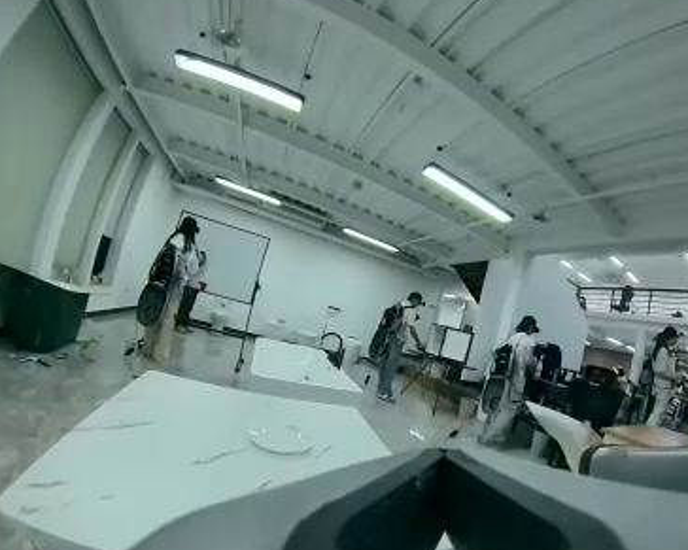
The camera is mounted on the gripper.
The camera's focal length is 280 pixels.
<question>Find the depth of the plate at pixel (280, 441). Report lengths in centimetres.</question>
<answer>64 cm</answer>
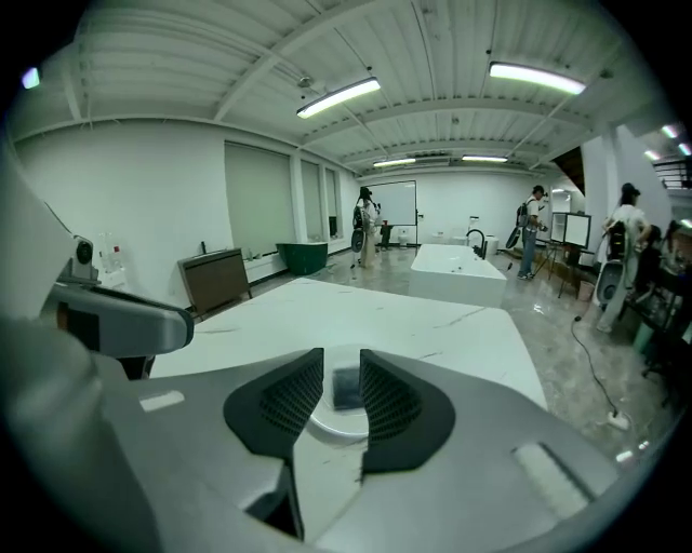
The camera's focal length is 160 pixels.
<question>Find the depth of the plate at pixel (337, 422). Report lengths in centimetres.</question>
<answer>16 cm</answer>
